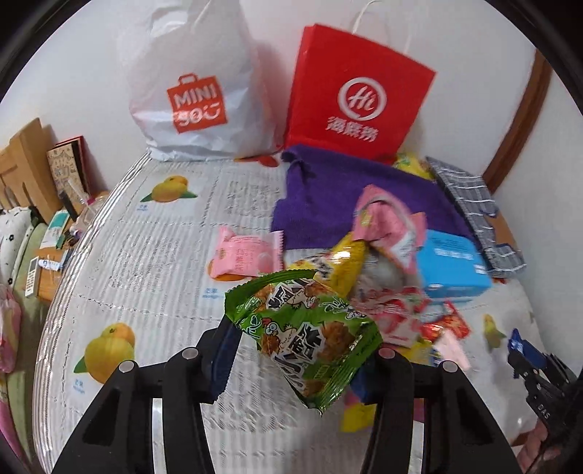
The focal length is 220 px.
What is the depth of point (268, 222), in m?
0.282
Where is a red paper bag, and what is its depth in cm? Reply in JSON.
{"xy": [357, 94], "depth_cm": 30.2}
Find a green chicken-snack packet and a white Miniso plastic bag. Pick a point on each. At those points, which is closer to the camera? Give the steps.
Green chicken-snack packet: at (302, 335), depth ≈ 8.6 cm
White Miniso plastic bag: at (189, 91), depth ≈ 24.9 cm
Depths: 8.6 < 24.9
Answer: green chicken-snack packet
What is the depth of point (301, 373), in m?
0.084
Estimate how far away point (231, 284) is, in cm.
21.6
